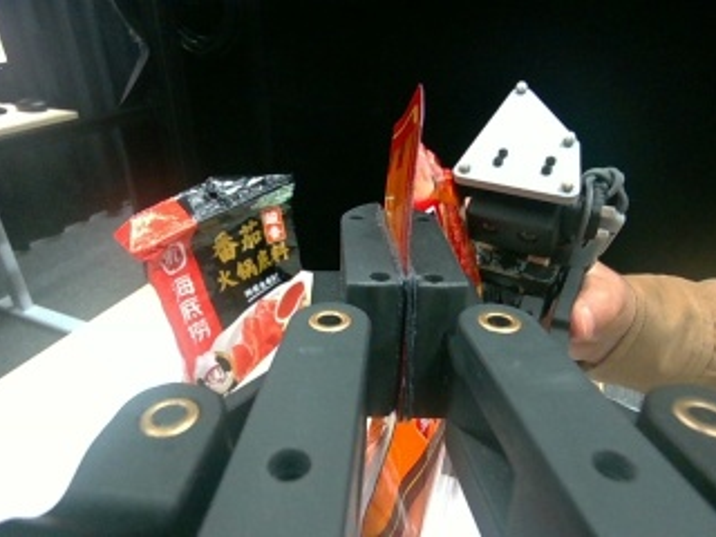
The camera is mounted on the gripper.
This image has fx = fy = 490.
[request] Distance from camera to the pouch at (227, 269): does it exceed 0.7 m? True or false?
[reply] false
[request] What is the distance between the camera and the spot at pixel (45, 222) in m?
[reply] The spot at pixel (45, 222) sits about 2.3 m away.
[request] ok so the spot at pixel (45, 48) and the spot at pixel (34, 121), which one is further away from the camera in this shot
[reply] The spot at pixel (45, 48) is further.
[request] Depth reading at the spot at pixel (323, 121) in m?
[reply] About 1.2 m from the camera.
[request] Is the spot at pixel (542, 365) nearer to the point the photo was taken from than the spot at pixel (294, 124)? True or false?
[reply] true
